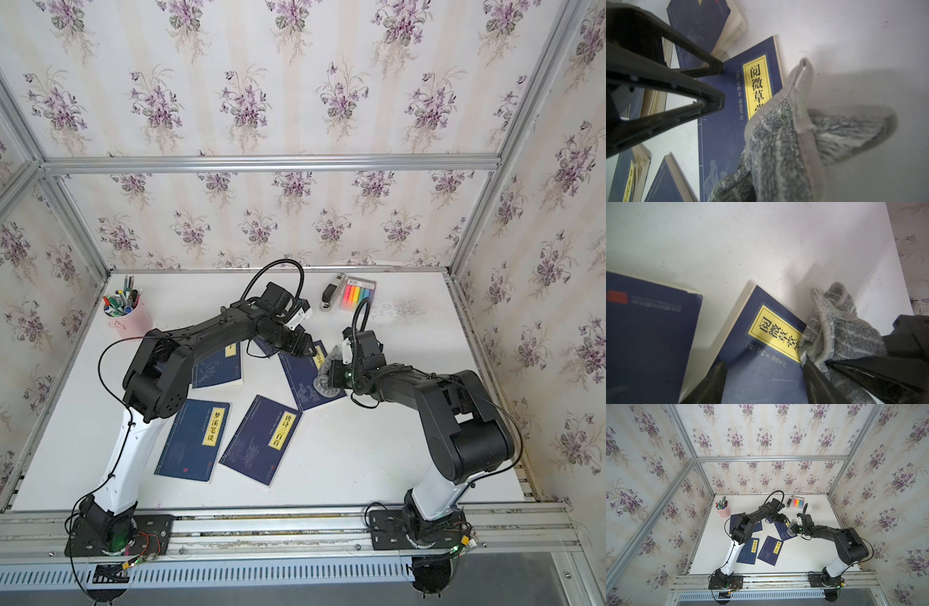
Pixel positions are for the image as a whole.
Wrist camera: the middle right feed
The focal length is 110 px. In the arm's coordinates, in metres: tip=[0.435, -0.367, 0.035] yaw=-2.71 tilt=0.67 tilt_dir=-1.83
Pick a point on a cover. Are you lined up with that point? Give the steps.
Cover: pixel (742, 345)
Going straight down, the gripper lands at: (755, 354)
Error right in the picture ≈ -0.014 m
Error up in the picture ≈ 0.011 m
Picture right, in the arm's axes = (cos(yaw), sin(yaw)) = (cos(-2.71), sin(-2.71)) = (-0.908, -0.418)
Picture up, in the arm's axes = (-sin(yaw), cos(yaw)) = (0.418, -0.908)
Move = error right × picture right + error up × picture up = -0.014 × (-0.908, -0.418) + 0.011 × (0.418, -0.908) = (0.017, -0.004) m
Goal = tip + move = (0.435, -0.367) + (0.017, -0.004) = (0.452, -0.371) m
Distance to move = √(0.017² + (-0.004)²) = 0.017 m
Lined up (within 0.02 m)? 0.017 < 0.02, so yes
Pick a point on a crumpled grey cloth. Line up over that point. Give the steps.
Crumpled grey cloth: pixel (842, 333)
Going straight down, the gripper lands at: (755, 354)
Error right in the picture ≈ 0.092 m
Error up in the picture ≈ 0.018 m
Picture right, in the arm's axes = (cos(yaw), sin(yaw)) = (cos(-2.71), sin(-2.71)) = (-0.908, -0.418)
Picture up, in the arm's axes = (-sin(yaw), cos(yaw)) = (0.418, -0.908)
Move = error right × picture right + error up × picture up = 0.092 × (-0.908, -0.418) + 0.018 × (0.418, -0.908) = (-0.076, -0.055) m
Goal = tip + move = (0.435, -0.367) + (-0.076, -0.055) = (0.359, -0.422) m
Distance to move = √((-0.076)² + (-0.055)²) = 0.094 m
Lined up before the move (within 0.02 m)? 0.094 ≥ 0.02, so no
